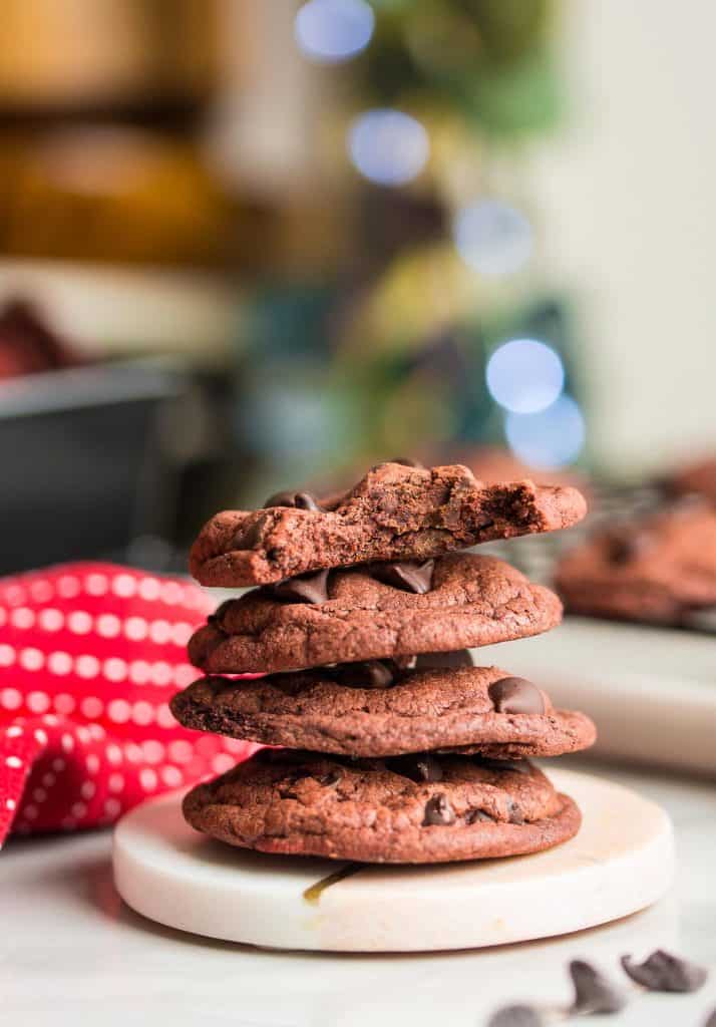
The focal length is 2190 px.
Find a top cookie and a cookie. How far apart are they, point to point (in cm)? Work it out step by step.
Top cookie: at (374, 525), depth ≈ 39.7 cm
Cookie: at (387, 713), depth ≈ 39.3 cm
Offset in the image plane ≈ 3.4 cm
Depth offset = 39.7 − 39.3 = 0.4 cm
Distance = √(offset in the image plane² + depth offset²) = √(3.4² + 0.4²) = 3.4 cm
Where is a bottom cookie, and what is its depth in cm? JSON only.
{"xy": [383, 808], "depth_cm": 39.0}
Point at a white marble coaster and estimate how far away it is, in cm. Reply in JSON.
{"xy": [397, 893], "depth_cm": 38.0}
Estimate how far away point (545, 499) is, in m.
0.393
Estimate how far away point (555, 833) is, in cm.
39.9
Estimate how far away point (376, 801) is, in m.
0.392
